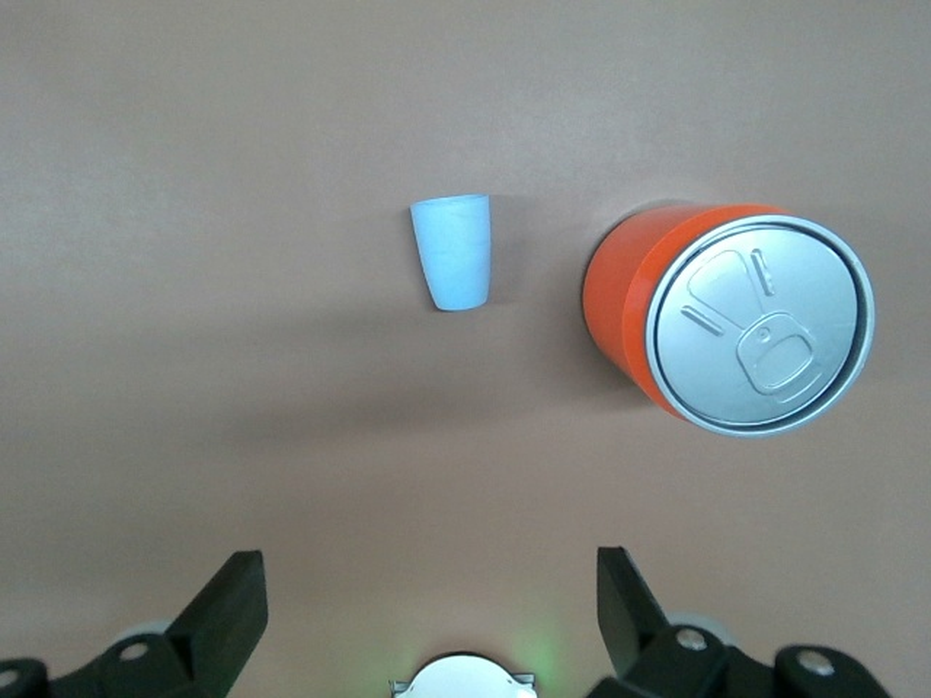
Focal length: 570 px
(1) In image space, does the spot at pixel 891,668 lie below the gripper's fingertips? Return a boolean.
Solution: true
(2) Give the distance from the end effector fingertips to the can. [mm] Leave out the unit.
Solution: 325
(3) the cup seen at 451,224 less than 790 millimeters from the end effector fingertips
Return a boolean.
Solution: true
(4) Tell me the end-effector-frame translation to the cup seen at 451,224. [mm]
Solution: left 2; up 133; forward 365
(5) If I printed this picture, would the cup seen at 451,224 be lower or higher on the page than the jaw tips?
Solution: higher
